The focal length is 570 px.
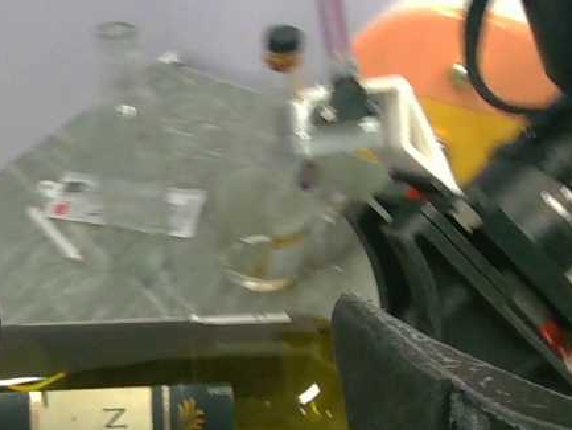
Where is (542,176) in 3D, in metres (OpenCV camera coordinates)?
(0.100, -0.015, 0.247)

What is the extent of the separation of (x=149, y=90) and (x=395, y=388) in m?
0.80

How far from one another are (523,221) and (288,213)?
28.1 cm

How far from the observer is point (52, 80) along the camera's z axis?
0.71 metres

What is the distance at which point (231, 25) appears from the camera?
0.88 m

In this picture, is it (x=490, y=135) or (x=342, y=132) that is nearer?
(x=342, y=132)

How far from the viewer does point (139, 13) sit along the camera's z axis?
2.731ft

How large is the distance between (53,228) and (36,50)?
23.3cm

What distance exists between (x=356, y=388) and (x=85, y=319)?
453 mm

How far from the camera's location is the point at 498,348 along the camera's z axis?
245 millimetres

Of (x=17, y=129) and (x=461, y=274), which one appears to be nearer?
(x=461, y=274)

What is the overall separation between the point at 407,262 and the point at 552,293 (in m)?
0.06

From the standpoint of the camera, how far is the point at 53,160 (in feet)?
2.30

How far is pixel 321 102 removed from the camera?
0.24 meters

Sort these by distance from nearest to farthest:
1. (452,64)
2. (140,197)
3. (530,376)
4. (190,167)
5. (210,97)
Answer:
1. (530,376)
2. (452,64)
3. (140,197)
4. (190,167)
5. (210,97)

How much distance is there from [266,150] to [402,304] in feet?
0.81

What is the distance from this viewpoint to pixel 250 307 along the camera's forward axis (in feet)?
1.85

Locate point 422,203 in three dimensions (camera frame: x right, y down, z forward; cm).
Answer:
(5.1, -0.4, 23.4)

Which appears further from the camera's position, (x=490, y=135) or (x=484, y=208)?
(x=490, y=135)

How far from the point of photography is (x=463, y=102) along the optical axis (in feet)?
1.75

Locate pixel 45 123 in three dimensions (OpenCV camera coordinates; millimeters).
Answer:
(-322, -123, 727)

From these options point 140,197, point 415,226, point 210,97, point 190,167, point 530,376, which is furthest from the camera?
point 210,97

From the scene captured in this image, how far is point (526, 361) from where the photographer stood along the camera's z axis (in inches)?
9.69
